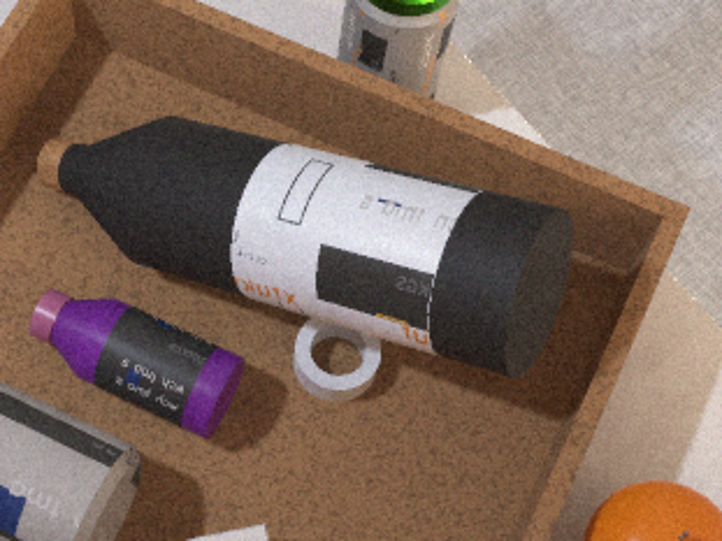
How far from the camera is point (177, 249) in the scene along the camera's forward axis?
74.0 centimetres

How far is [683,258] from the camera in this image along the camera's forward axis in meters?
1.605

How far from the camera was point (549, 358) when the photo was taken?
2.657ft

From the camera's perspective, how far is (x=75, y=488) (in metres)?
0.666

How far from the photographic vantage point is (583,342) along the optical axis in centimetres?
81.7

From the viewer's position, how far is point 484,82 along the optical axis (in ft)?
2.929

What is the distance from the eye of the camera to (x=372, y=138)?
32.77 inches

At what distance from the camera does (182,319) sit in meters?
0.798

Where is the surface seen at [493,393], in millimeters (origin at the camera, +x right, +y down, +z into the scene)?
(76, 72, 797)

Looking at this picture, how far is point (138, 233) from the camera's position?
29.43 inches

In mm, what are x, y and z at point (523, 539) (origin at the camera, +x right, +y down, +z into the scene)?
(81, 135, 686)
